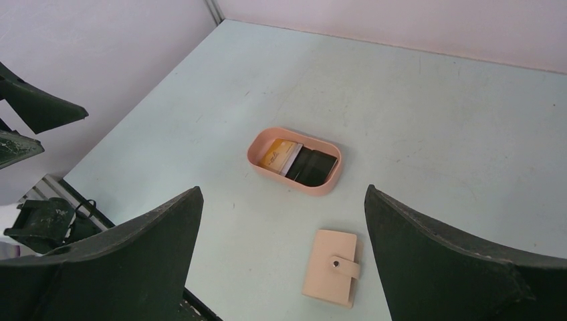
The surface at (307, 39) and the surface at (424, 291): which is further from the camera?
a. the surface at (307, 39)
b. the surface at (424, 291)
a.
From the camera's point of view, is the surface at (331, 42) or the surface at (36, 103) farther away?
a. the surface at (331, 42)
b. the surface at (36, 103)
a.
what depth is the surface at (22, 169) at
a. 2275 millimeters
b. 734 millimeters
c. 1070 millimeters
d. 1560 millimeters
b.
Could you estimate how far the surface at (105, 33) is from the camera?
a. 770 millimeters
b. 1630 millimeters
a.
